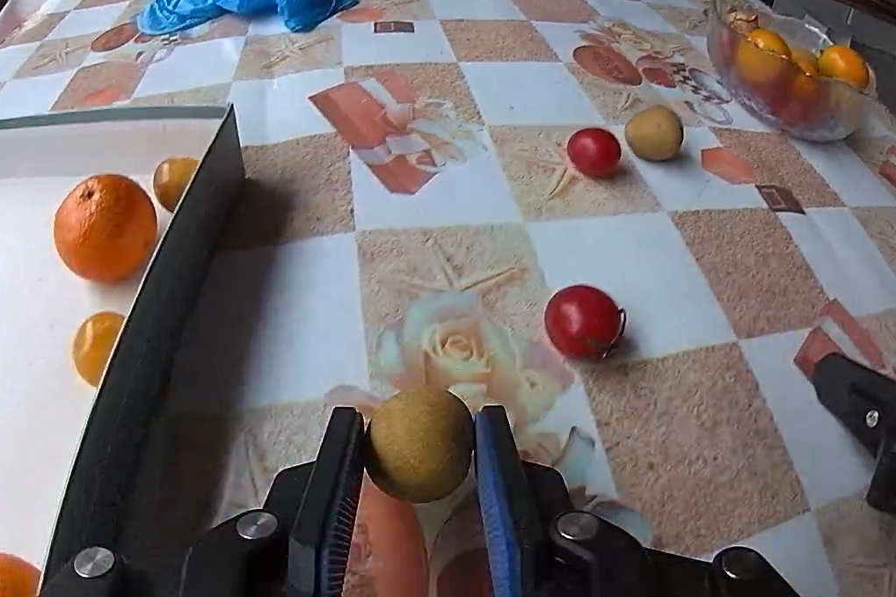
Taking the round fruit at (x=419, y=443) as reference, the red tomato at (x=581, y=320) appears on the right side in the photo.
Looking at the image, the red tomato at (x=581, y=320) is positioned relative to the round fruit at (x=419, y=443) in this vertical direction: up.
